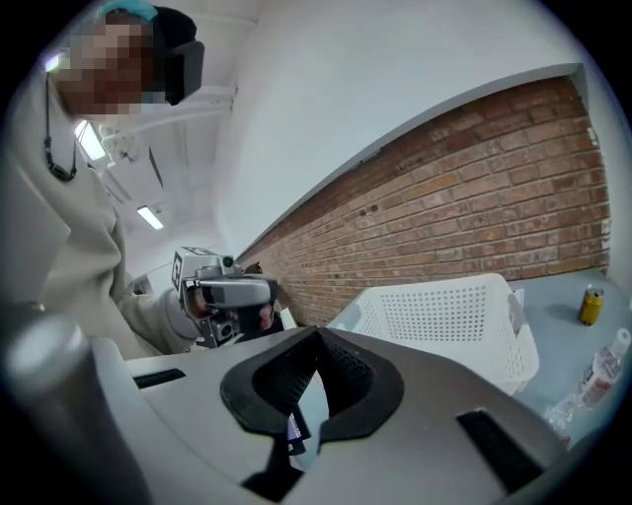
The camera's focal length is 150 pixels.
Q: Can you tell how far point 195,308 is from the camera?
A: 18 cm
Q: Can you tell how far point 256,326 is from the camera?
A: 20 cm
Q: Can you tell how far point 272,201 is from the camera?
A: 117 cm
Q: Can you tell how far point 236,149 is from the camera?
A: 132 cm
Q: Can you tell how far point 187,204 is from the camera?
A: 288 cm
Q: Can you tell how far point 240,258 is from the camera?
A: 343 cm
